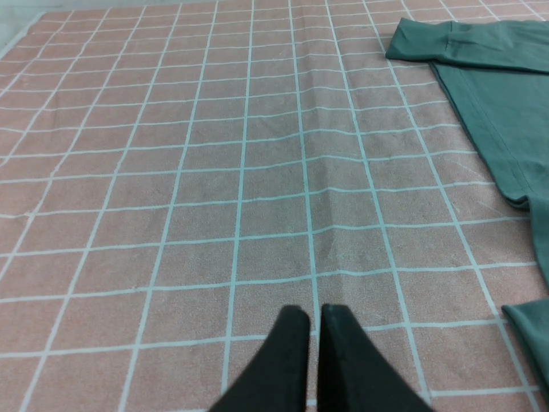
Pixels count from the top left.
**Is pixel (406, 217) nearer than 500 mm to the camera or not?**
yes

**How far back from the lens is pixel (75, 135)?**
462 mm

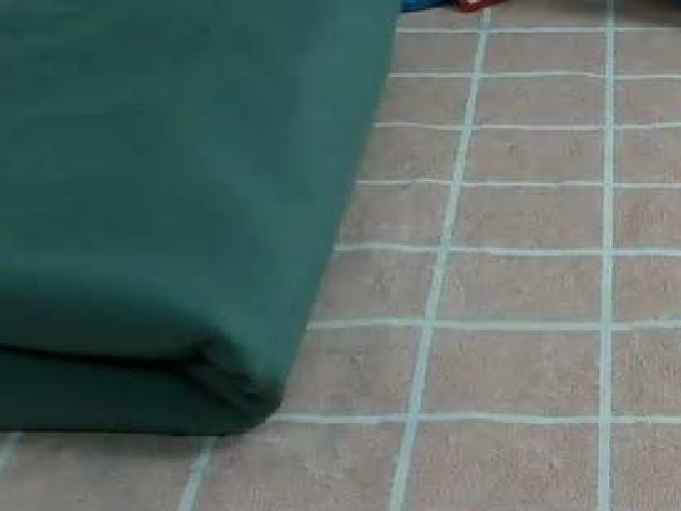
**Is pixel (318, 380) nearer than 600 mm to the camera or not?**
yes

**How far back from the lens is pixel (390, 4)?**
526 mm

